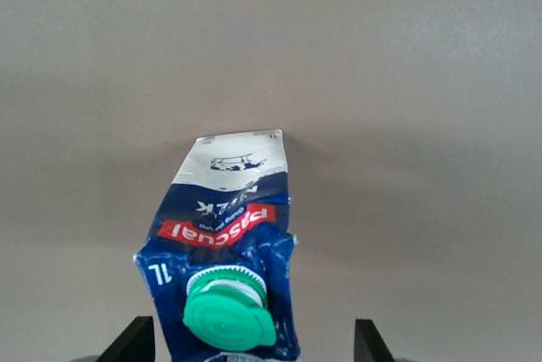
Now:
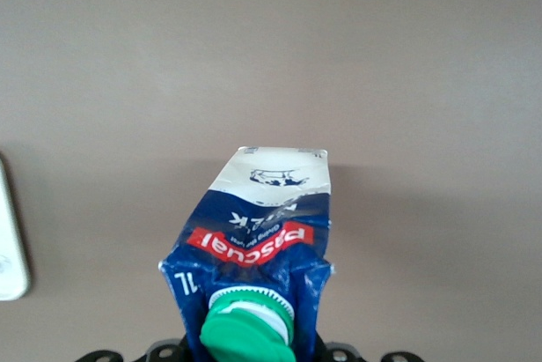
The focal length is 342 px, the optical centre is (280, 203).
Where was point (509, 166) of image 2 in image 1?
[412, 67]
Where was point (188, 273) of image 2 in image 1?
moved
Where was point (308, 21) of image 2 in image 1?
out of view
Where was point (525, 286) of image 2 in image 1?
[411, 236]
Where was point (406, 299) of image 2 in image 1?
hidden
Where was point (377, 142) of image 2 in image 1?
[216, 2]
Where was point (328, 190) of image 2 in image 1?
moved
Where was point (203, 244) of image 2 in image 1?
moved
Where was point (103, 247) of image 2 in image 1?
out of view
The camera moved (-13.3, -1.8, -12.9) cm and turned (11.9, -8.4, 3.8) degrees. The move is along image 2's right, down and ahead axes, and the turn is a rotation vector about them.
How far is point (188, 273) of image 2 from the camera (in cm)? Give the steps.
Match in image 1: it moved, so can't triangulate
Depth by eye ≈ 11.8 cm
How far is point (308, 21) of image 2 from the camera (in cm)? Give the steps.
Match in image 1: out of view, so can't triangulate
Depth by eye ≈ 38.5 cm
